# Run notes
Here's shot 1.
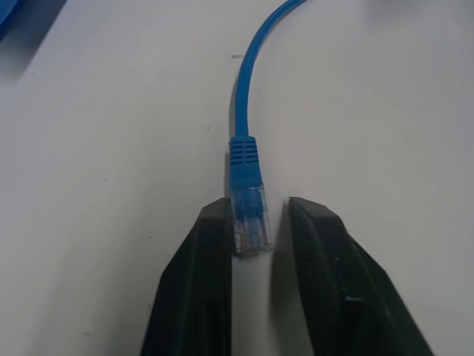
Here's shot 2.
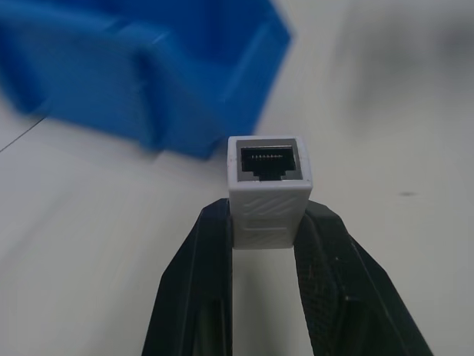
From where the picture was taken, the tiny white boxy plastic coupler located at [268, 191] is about 3 inches away.
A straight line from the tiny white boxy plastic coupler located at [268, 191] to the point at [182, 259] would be 1 inch long.
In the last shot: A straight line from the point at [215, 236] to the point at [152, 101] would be 4 inches long.
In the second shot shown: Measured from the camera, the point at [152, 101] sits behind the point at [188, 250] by 3 inches.
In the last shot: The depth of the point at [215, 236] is 3 inches.
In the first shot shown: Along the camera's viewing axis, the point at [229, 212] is 3 inches out.
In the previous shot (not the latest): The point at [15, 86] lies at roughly 6 inches from the camera.
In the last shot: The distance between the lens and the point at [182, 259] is 3 inches.
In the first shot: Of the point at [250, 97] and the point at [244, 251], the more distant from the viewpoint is the point at [250, 97].
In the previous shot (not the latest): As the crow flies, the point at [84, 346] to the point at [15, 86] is 5 inches.
